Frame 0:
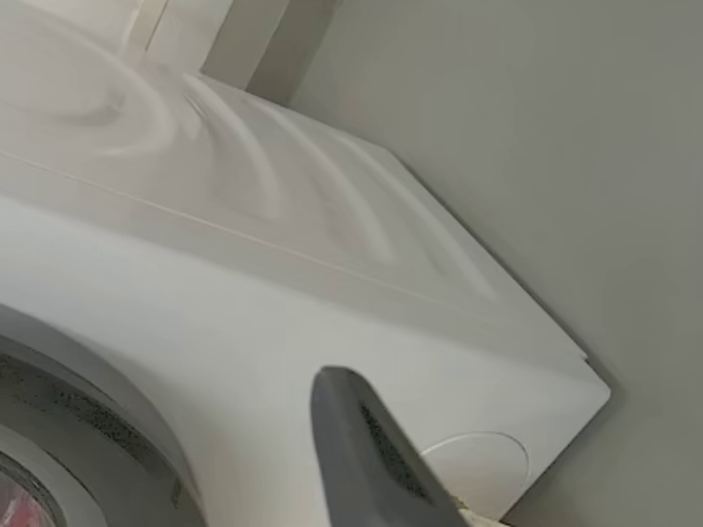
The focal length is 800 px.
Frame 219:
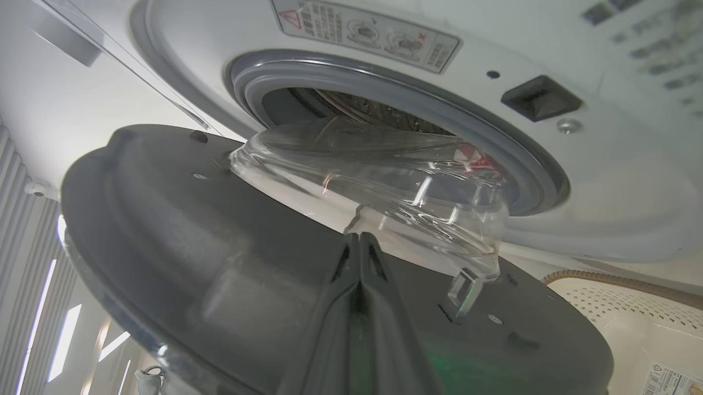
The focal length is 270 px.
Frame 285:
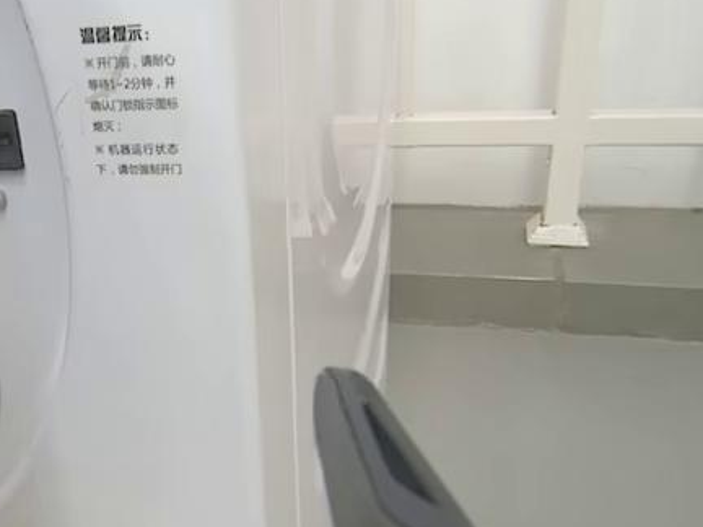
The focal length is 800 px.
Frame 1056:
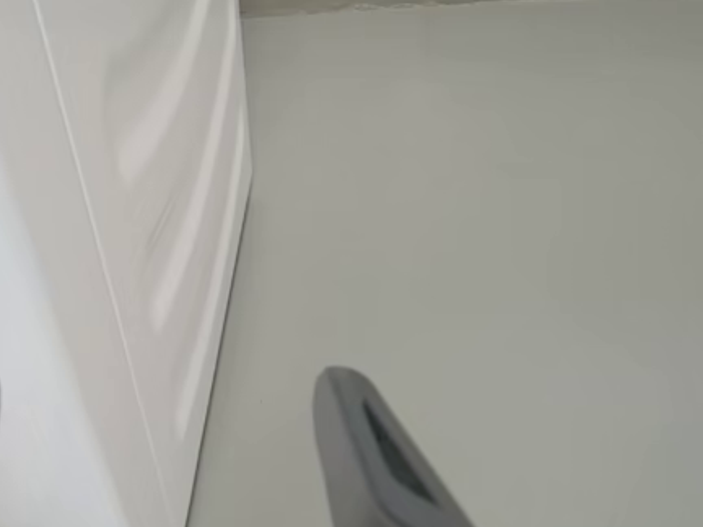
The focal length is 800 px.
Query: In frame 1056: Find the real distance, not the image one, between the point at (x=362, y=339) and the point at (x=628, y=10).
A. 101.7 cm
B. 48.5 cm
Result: B.
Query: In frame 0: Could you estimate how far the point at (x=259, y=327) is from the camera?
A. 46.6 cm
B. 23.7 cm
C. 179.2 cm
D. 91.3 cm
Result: A.
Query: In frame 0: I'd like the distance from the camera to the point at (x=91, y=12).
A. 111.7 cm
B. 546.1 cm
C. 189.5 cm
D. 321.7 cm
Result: A.
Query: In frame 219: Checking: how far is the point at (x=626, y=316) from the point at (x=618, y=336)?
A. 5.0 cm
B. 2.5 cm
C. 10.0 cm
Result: A.
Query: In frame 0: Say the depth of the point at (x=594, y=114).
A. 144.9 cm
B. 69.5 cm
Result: B.
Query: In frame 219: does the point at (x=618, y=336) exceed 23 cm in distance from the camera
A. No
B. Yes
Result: B.
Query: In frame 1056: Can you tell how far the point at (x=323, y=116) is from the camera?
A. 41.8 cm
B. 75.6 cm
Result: B.
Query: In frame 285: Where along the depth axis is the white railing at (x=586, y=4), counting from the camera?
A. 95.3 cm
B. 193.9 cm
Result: A.
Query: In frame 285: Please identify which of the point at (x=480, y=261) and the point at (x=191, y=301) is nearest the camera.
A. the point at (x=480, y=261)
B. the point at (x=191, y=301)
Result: B.
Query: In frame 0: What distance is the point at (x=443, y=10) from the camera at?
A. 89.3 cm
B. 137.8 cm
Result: A.
